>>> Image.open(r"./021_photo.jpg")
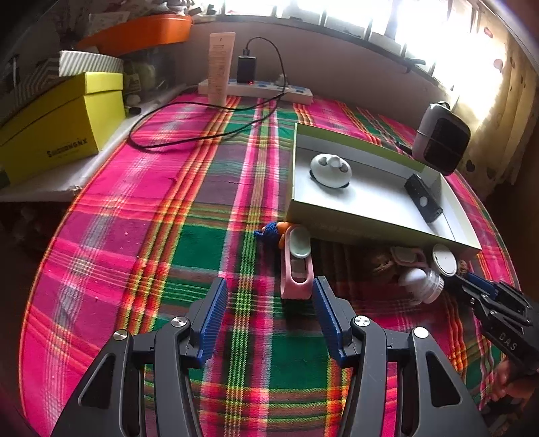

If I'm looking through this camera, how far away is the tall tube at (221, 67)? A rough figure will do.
26 cm.

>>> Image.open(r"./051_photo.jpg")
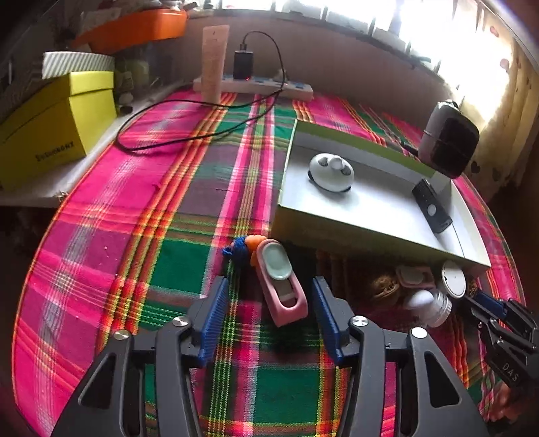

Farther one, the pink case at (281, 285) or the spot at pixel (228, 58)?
The spot at pixel (228, 58).

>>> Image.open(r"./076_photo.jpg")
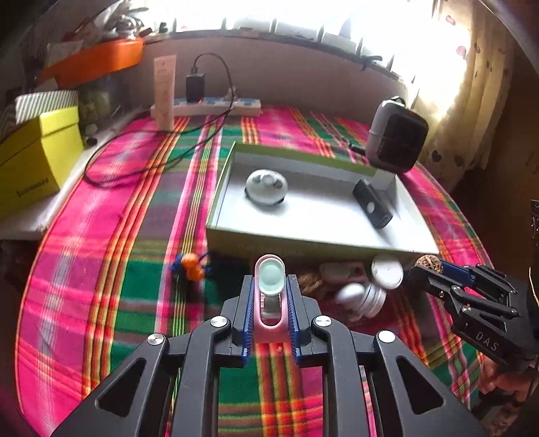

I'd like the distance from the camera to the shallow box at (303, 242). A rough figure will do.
16 cm.

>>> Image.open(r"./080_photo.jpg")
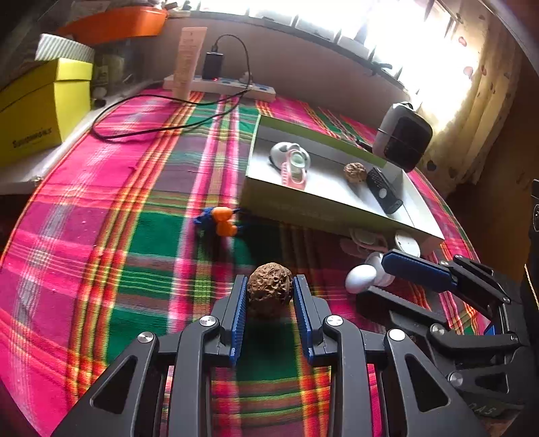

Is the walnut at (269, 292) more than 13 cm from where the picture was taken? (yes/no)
No.

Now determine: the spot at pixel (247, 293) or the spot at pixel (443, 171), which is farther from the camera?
The spot at pixel (443, 171).

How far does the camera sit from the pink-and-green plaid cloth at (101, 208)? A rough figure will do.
13 cm.

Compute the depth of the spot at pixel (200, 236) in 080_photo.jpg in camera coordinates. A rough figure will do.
14 cm.

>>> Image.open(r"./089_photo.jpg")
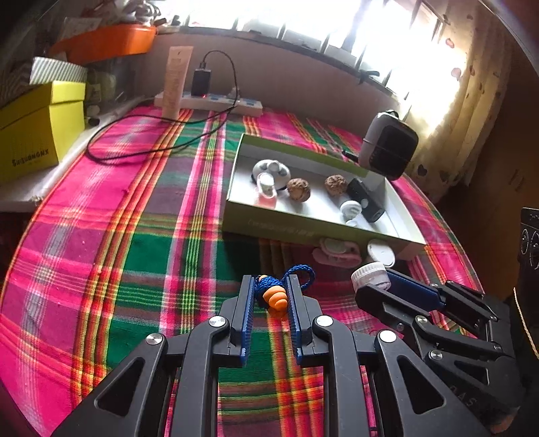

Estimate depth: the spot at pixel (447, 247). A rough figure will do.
30 cm.

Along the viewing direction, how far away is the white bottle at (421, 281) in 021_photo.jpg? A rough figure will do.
13 cm.

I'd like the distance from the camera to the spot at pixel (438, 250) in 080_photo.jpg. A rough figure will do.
23 cm.

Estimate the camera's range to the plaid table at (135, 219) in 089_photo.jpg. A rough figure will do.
16 cm.

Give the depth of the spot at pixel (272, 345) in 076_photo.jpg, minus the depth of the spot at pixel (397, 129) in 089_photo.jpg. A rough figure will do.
-18 cm.

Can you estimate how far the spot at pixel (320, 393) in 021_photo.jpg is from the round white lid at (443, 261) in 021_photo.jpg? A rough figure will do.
15 cm.

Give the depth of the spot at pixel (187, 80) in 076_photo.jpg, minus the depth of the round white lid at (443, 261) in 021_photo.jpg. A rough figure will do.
21 cm.

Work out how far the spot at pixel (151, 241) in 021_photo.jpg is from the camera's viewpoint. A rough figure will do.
15 cm.

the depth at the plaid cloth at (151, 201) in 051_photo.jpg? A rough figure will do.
16 cm.

